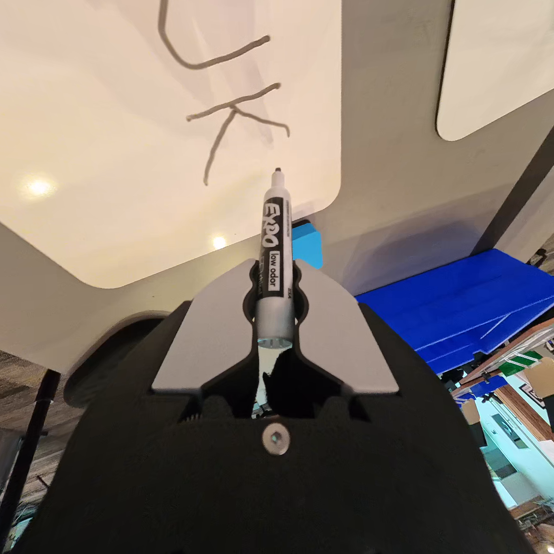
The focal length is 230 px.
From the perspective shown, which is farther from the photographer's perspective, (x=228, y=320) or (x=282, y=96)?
(x=282, y=96)

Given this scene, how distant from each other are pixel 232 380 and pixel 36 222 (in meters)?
0.176

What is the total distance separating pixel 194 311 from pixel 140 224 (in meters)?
0.120

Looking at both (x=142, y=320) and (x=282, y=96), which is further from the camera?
(x=142, y=320)

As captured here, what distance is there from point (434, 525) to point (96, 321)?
27.0cm

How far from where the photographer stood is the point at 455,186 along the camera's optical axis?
25.1cm

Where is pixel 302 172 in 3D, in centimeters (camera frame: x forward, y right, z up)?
(18.4, 2.0, 8.2)

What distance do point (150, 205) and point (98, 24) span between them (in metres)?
0.087

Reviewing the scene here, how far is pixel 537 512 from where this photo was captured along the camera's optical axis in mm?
4349

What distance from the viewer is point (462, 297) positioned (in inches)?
12.35

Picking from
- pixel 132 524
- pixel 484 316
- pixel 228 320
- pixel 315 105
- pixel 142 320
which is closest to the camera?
pixel 132 524

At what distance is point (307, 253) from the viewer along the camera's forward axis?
0.221m

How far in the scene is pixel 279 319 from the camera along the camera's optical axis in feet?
0.310

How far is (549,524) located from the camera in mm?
4171

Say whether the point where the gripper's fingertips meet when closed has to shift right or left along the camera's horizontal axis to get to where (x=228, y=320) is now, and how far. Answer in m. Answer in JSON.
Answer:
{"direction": "left", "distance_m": 0.017}

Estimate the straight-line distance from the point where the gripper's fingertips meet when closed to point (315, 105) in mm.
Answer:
109

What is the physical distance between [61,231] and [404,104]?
0.261 meters

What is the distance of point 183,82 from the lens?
0.126 metres

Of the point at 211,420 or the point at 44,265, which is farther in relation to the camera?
the point at 44,265

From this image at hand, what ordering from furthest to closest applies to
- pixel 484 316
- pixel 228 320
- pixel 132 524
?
pixel 484 316 > pixel 228 320 > pixel 132 524

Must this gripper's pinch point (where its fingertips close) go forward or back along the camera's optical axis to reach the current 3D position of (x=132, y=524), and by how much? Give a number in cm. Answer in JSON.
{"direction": "back", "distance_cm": 10.6}

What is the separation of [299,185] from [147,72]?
4.52 inches

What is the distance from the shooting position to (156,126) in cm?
13.5

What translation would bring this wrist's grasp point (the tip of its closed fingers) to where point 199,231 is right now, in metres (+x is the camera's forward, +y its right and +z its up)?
(0.046, -0.063, 0.029)

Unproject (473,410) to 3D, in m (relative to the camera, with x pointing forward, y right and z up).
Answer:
(2.685, 2.271, -1.538)

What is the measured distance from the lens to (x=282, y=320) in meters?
0.095

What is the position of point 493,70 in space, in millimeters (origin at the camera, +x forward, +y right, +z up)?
(173, 161, 153)
